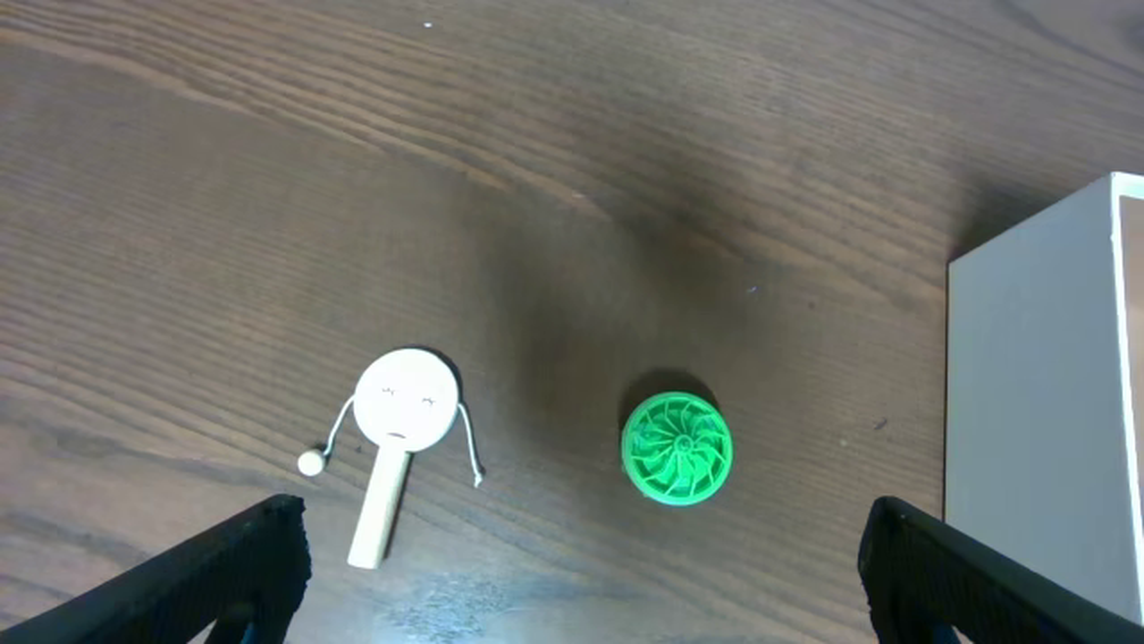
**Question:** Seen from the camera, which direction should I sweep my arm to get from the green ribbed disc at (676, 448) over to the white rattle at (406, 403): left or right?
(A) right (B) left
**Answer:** (B)

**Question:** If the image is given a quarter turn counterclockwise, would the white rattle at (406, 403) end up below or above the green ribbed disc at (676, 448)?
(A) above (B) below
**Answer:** (B)

